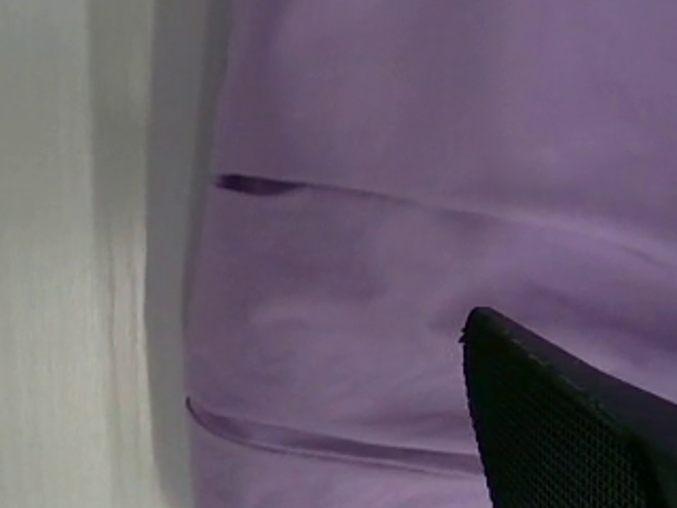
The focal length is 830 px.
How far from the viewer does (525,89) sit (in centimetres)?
21.7

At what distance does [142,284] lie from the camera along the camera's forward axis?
21.3 cm

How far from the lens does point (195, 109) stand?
20.6 centimetres

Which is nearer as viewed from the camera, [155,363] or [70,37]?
[70,37]

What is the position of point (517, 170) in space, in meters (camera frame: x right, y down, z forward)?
(0.045, -0.022, 0.220)

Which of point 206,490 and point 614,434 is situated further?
point 206,490

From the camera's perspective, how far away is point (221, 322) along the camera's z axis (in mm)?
204

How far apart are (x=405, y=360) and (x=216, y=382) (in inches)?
1.94

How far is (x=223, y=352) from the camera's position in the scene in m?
0.20

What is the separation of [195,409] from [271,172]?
64mm

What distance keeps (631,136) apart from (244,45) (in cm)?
11.1

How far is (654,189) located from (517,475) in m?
0.14

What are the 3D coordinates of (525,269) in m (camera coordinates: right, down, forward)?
(0.049, 0.004, 0.230)

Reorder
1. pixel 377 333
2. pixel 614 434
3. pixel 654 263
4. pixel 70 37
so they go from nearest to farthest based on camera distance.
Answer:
1. pixel 614 434
2. pixel 70 37
3. pixel 377 333
4. pixel 654 263

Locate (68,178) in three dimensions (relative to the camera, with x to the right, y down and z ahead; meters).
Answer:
(-0.066, -0.018, 0.197)

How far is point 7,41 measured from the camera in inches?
7.13

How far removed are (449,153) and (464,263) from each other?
0.03 meters

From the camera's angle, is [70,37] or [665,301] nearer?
[70,37]

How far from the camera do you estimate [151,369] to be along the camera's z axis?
8.72 inches

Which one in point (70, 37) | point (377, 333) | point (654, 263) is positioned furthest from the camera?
point (654, 263)

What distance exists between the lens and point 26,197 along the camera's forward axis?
0.19m

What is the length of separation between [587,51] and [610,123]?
0.02m

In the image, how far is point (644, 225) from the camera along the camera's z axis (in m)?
0.24
